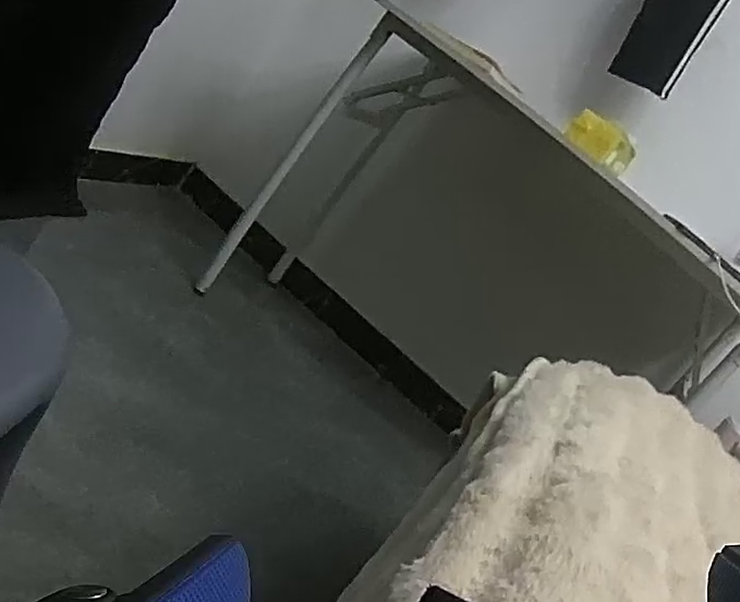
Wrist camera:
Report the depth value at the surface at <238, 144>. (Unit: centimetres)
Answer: Depth: 221.7 cm.
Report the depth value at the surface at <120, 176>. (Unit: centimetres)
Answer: Depth: 202.8 cm.
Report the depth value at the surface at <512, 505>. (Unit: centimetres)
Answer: Depth: 54.8 cm.
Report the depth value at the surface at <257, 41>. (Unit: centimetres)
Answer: Depth: 210.4 cm.
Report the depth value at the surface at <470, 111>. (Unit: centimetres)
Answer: Depth: 194.9 cm.
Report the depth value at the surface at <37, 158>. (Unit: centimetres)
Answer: Depth: 157.6 cm.
